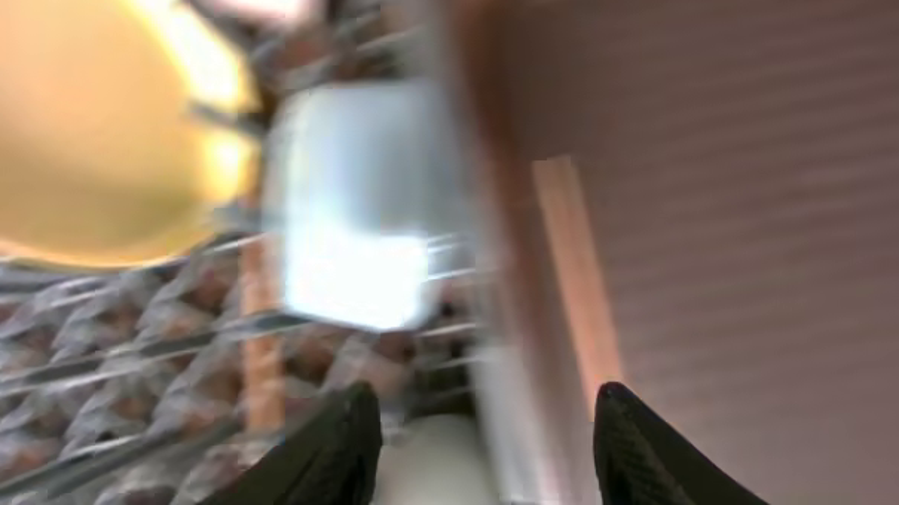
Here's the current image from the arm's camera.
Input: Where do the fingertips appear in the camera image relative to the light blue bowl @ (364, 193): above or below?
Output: below
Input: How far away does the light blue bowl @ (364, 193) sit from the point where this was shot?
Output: 17.8 cm
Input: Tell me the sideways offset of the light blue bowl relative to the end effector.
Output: 4.1 cm to the left
